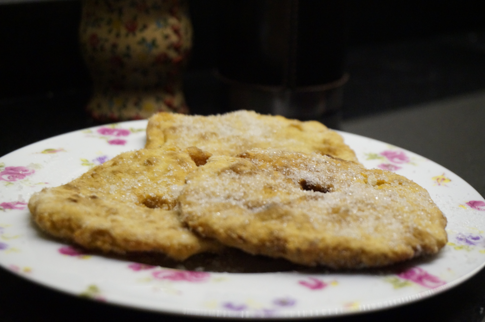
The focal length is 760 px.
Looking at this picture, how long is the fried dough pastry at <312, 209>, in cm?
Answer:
About 11.0 cm.
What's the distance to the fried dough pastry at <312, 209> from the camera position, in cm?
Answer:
31.3 cm or so.
